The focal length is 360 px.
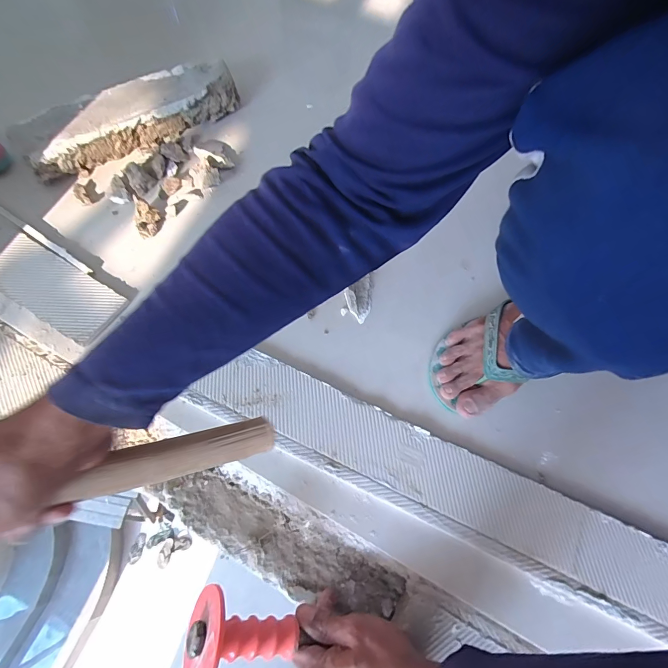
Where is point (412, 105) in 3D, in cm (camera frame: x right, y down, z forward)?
(4.0, -11.5, 18.0)

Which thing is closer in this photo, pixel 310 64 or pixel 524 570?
pixel 524 570

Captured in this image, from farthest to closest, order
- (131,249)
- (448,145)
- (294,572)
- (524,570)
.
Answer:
(131,249), (294,572), (524,570), (448,145)

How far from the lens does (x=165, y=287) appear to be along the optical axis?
0.236 meters

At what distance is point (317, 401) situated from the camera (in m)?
0.444

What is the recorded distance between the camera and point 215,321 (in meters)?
0.233

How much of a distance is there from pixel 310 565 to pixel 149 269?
0.457 meters

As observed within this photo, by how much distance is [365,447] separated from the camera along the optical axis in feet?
1.388

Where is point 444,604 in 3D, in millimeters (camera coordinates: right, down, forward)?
(116, 284, 378)

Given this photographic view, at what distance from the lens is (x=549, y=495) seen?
409mm

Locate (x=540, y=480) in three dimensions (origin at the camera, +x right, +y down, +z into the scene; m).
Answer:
(0.241, 0.171, 0.419)

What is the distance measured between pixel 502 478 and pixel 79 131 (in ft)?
2.467

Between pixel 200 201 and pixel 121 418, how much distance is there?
1.451ft

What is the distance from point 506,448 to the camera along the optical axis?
43.7 centimetres

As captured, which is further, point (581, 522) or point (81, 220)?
point (81, 220)

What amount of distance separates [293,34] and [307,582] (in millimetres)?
1106

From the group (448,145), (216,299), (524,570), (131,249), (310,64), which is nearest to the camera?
(448,145)

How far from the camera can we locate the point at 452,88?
0.171m

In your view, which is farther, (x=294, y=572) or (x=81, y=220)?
(x=81, y=220)

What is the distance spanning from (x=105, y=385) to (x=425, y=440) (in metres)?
0.339

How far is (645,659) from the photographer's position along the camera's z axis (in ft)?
0.781

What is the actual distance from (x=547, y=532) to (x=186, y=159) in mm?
736

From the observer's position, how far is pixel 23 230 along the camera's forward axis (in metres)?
0.527
